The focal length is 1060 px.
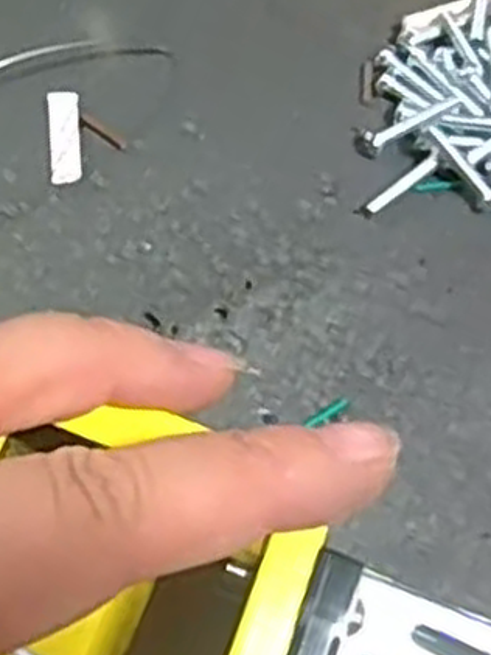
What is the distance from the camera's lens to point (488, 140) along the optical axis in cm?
24.2

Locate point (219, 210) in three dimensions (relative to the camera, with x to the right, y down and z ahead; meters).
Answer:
(-0.006, -0.026, 0.237)

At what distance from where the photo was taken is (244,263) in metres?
0.232

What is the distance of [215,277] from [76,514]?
0.093m

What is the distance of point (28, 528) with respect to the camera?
143 mm

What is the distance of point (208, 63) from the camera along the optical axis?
24.9 centimetres

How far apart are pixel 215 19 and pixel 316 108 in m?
0.034

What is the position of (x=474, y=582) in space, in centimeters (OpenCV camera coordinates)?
(4.3, 4.7, 21.5)

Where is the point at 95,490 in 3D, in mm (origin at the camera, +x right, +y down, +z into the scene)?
(-21, 22, 150)

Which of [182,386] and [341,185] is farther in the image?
[341,185]

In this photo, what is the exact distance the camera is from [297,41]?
0.829 ft

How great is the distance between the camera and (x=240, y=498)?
158 mm

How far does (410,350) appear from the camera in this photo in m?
0.230

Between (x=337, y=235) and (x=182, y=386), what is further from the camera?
(x=337, y=235)

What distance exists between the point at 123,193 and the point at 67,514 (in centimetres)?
10.6

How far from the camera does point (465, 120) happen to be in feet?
0.795

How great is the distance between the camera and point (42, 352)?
0.545 ft

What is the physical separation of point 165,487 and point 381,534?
0.077 meters

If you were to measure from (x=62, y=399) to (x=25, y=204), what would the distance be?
0.078 metres

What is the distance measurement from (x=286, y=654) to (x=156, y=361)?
4.9 centimetres
